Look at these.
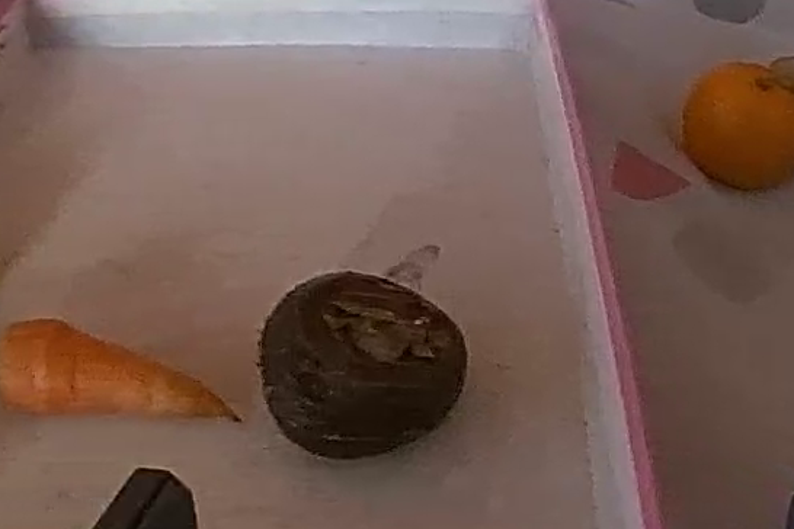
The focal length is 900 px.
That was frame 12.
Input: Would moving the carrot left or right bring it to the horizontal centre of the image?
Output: right
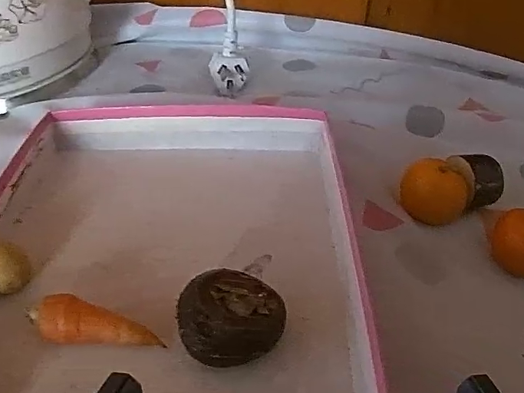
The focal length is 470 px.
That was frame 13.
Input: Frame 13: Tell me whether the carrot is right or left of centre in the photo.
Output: left
